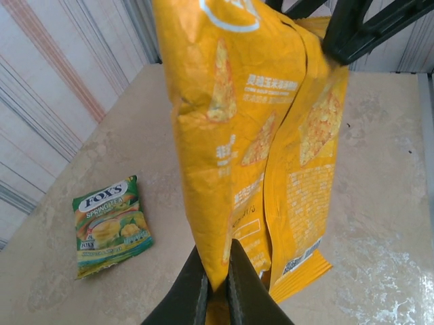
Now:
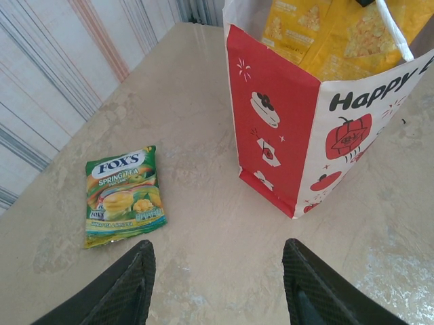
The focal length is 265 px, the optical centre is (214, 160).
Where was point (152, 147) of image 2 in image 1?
[134, 176]
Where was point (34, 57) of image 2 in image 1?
[16, 109]
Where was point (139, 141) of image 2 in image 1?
[120, 173]
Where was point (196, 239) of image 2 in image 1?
[182, 253]
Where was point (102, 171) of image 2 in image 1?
[88, 205]
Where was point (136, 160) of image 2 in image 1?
[120, 190]
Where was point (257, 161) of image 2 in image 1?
hidden
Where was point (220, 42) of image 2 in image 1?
hidden
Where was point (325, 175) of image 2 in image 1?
moved
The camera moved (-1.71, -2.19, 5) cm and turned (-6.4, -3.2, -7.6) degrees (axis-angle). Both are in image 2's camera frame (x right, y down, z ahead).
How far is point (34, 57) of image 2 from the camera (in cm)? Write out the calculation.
Same point in image 1: (16, 109)
Lens distortion: small
Corrected for the turn = (16, 109) rotated by (6.4, 3.2, 7.6) degrees = (42, 55)
Shift in x = 42 − 34 = 8 px, too small to triangulate
Depth ≈ 45.0 cm
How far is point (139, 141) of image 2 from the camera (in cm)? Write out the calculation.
Same point in image 1: (120, 173)
Lens distortion: small
Corrected for the turn = (120, 173) rotated by (6.4, 3.2, 7.6) degrees = (137, 132)
Shift in y = 132 − 141 = -9 px, too small to triangulate
Depth ≈ 52.0 cm
